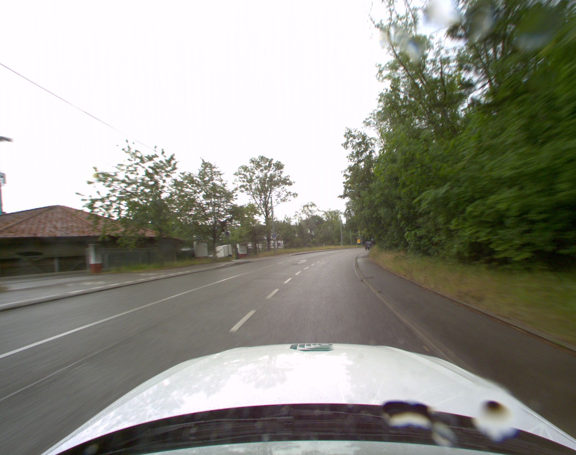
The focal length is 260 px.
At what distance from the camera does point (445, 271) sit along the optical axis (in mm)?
7715

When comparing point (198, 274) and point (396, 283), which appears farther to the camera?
point (198, 274)

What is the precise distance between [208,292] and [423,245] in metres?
8.81

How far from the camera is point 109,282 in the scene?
1080 cm

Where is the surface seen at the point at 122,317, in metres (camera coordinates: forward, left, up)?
(5.75, 3.48, -1.89)

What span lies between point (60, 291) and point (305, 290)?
7.85 meters

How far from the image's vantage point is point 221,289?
356 inches

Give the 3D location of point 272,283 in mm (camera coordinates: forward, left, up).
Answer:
(10549, 605, -2227)

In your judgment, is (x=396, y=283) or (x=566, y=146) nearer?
(x=566, y=146)

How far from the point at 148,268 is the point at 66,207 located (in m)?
17.0

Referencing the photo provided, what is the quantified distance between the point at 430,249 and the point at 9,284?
15443mm

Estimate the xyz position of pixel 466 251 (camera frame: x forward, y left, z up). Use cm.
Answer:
(785, -566, -74)

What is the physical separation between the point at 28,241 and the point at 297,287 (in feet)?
63.5

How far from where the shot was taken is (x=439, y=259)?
8.74m

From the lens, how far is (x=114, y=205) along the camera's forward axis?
1705 cm

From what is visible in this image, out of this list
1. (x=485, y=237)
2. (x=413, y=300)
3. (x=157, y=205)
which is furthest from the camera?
(x=157, y=205)

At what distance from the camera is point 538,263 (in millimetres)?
5620

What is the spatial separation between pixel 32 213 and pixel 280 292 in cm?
2636

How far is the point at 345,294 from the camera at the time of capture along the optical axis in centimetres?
781

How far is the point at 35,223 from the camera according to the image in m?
20.9

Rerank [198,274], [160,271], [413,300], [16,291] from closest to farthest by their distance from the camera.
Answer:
[413,300]
[16,291]
[198,274]
[160,271]

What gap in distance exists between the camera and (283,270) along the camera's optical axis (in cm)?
1494

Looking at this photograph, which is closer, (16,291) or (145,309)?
(145,309)
